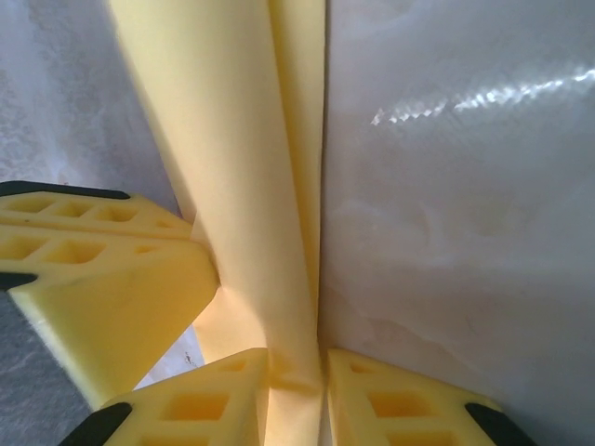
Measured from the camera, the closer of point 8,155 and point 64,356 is point 64,356.
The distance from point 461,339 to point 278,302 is 4cm.
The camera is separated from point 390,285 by 7cm.
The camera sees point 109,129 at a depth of 14cm.
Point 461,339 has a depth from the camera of 6cm.
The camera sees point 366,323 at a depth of 8cm.
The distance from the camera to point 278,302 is 9cm.
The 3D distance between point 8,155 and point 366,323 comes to 34cm.
